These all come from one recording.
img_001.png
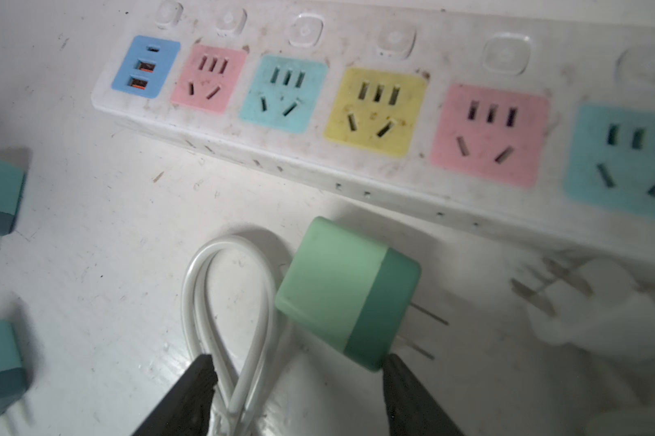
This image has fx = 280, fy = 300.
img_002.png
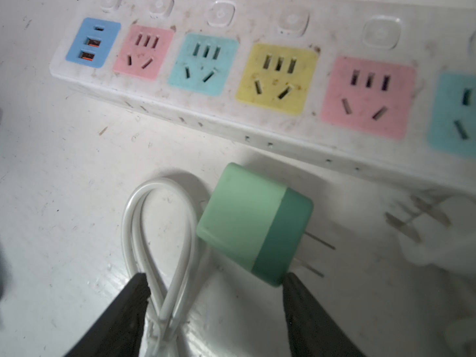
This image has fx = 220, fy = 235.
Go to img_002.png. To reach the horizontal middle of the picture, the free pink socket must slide left.
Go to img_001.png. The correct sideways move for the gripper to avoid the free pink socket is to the left.
